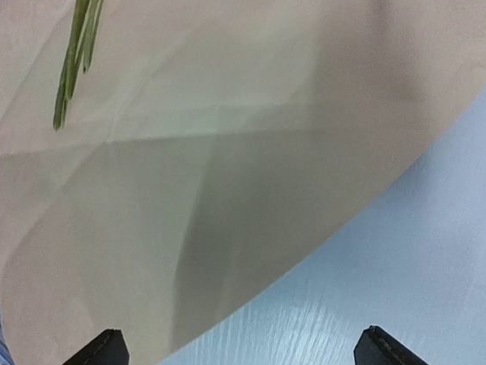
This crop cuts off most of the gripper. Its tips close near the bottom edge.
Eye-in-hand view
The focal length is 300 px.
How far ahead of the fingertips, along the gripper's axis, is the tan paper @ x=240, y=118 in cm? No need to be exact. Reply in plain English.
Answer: The tan paper @ x=240, y=118 is 9 centimetres ahead.
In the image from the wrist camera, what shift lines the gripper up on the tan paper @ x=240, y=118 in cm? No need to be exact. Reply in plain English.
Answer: Move 0 centimetres left and 6 centimetres up to align with the tan paper @ x=240, y=118.
